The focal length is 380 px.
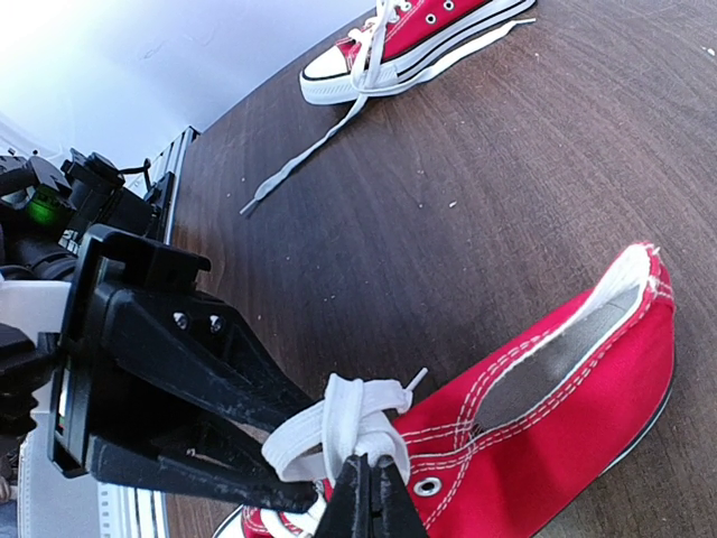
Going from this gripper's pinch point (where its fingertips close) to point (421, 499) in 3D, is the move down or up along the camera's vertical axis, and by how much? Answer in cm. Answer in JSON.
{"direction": "down", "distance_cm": 2.7}

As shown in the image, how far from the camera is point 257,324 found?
0.27 metres

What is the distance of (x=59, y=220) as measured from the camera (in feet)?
0.58

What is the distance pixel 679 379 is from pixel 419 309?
13.9 cm

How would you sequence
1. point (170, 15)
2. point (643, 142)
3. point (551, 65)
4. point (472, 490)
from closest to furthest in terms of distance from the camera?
point (472, 490) → point (643, 142) → point (551, 65) → point (170, 15)

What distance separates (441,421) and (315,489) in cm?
4.6

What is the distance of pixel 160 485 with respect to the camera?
0.10 meters

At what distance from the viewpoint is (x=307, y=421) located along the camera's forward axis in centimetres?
9.3

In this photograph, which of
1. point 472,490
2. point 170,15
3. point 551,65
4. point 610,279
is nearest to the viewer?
point 610,279

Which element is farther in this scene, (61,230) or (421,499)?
(61,230)

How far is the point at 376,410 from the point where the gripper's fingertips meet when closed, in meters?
0.02

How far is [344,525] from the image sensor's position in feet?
0.20

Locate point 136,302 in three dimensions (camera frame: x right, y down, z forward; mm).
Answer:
(-69, 11, 102)

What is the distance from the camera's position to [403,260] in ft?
0.74

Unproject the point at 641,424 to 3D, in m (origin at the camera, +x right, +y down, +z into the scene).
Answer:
(0.097, 0.055, 0.100)

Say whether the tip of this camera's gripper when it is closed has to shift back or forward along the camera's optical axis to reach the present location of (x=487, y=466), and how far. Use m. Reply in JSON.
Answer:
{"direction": "forward", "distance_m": 0.025}

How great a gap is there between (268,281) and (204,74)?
0.41 m

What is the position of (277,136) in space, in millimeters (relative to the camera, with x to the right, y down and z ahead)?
(-91, -137, 378)

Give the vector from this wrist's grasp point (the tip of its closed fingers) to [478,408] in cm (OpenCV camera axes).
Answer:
(3.5, -1.0, 1.9)

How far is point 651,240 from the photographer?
15.2 centimetres

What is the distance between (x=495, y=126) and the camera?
23.5 cm

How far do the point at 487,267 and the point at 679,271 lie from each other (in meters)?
0.10

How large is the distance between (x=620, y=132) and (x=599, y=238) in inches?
3.00

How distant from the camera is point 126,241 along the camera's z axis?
0.380 feet

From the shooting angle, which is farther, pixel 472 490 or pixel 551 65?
pixel 551 65

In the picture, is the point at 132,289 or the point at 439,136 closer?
the point at 132,289
